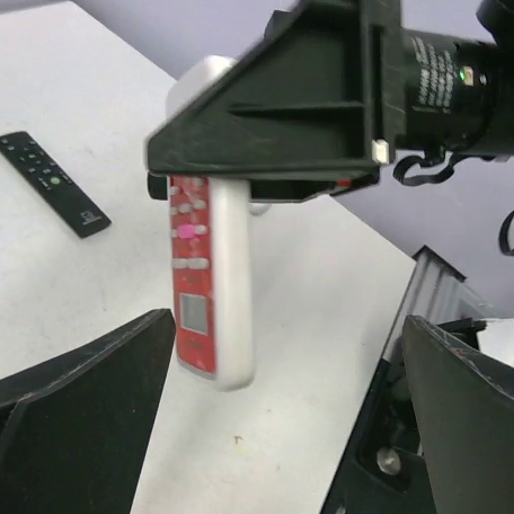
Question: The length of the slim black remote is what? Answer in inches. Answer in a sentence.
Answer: Taking its longest dimension, the slim black remote measures about 6.0 in.

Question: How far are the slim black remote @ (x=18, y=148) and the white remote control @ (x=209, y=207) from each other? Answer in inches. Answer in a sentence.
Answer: A string stretched from the slim black remote @ (x=18, y=148) to the white remote control @ (x=209, y=207) would measure 17.3 in.

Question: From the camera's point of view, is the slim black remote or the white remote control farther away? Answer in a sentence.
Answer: In this photo, of the white remote control and the slim black remote, the more distant one is the slim black remote.

